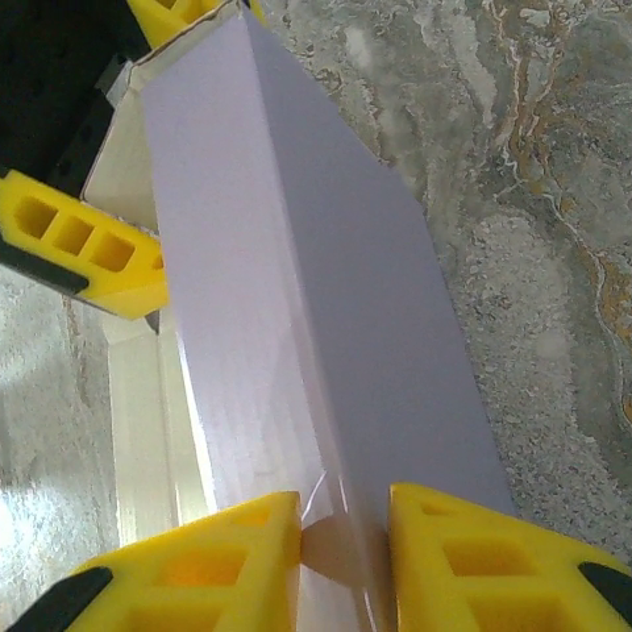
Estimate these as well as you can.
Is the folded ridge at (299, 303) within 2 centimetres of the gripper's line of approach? no
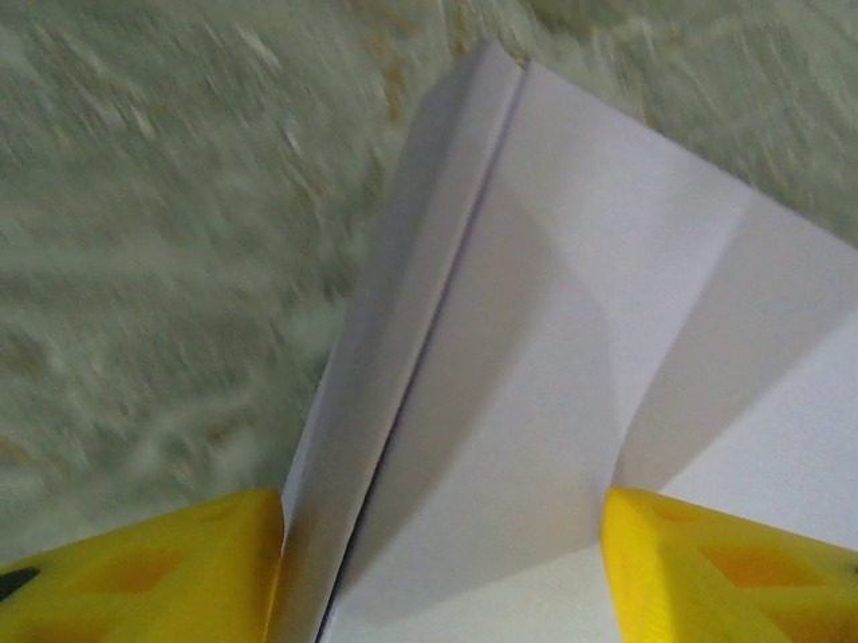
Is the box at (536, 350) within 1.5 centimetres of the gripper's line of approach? no
